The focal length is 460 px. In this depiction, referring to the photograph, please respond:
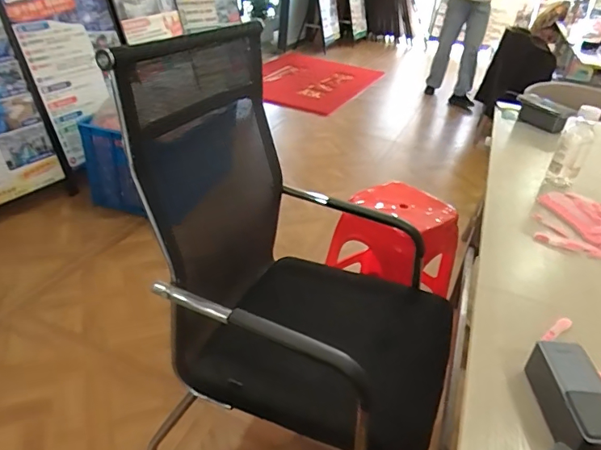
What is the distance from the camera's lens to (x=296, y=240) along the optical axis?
218.6 cm

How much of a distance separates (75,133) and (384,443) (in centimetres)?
198.3

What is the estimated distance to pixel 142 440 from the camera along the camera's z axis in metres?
1.119

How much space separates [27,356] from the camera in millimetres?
1434

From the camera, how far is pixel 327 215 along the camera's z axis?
214.9 centimetres

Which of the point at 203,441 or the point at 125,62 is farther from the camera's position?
the point at 203,441

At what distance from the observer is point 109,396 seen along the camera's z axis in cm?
128.9

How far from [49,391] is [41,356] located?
14.8cm

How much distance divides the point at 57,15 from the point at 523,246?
7.372 feet

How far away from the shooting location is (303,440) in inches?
49.12

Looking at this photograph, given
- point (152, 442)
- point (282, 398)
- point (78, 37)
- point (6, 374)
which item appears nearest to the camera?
point (282, 398)

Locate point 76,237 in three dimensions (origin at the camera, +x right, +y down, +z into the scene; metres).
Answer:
(-0.928, 0.053, 1.909)

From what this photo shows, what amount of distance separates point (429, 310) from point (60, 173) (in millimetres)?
1794

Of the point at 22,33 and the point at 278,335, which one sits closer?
the point at 278,335

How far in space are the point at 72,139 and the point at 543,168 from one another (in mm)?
1987

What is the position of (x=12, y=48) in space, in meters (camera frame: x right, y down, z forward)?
(-1.218, -0.746, 1.971)

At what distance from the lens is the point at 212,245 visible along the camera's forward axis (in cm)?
183.6

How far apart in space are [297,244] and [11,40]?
150.3 cm

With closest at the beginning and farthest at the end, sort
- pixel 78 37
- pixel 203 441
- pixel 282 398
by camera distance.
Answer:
pixel 282 398, pixel 203 441, pixel 78 37

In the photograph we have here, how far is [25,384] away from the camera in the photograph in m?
1.347

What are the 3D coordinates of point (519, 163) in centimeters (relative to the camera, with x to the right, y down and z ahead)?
(52.4, -14.7, 109.9)

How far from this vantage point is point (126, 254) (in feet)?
5.919

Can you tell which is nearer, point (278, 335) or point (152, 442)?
point (278, 335)
